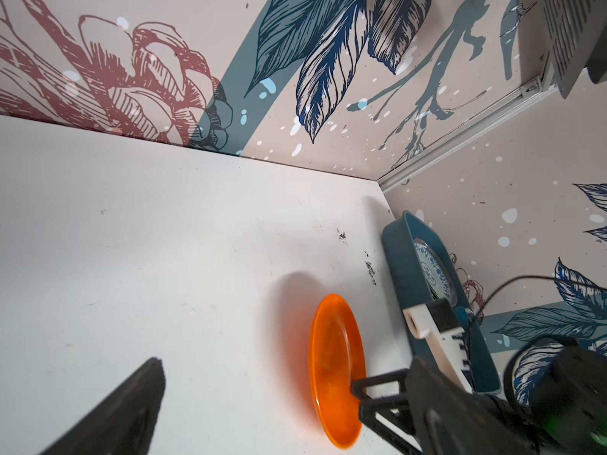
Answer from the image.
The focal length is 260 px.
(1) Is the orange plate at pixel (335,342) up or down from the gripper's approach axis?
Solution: down
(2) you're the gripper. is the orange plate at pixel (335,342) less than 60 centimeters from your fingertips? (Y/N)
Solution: Y
